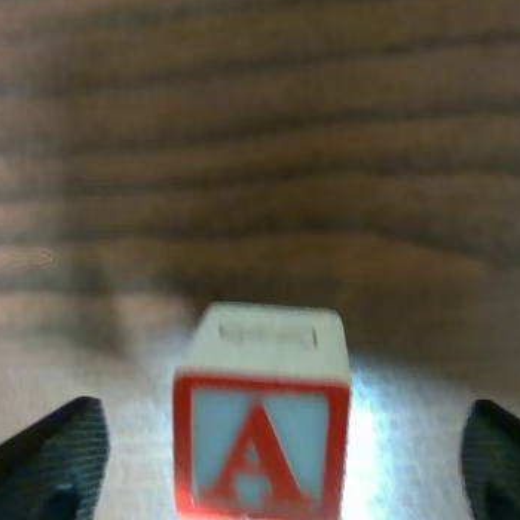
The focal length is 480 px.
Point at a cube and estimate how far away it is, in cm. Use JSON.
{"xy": [262, 378], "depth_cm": 8.0}
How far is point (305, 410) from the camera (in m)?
0.081
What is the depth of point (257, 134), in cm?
10.0
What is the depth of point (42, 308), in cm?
11.1
